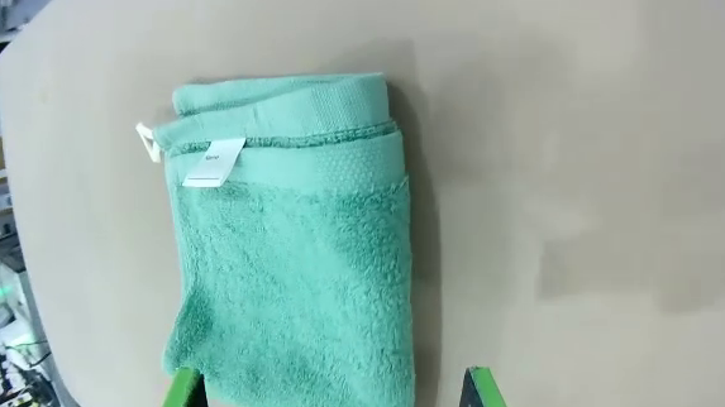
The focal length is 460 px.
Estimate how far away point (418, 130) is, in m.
0.188
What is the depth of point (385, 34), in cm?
18.4
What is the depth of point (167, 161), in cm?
27.3
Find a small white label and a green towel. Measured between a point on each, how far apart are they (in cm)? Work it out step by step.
Small white label: at (211, 172), depth ≈ 22.8 cm
Green towel: at (295, 321), depth ≈ 23.2 cm
Offset across the image ≈ 8.8 cm
Depth offset = 23.2 - 22.8 = 0.4 cm
Total distance = √(offset across the image² + depth offset²) = √(8.8² + 0.4²) = 8.8 cm
